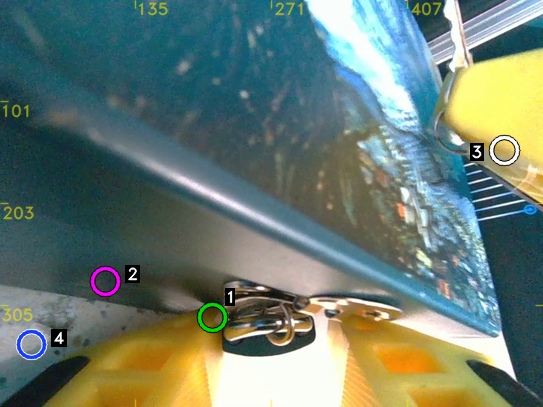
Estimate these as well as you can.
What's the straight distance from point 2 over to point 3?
9.7 centimeters
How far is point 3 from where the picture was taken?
8.1 centimeters
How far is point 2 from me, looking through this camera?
6.7 centimeters
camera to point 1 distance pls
8.1 centimeters
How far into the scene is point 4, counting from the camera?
7.1 centimeters
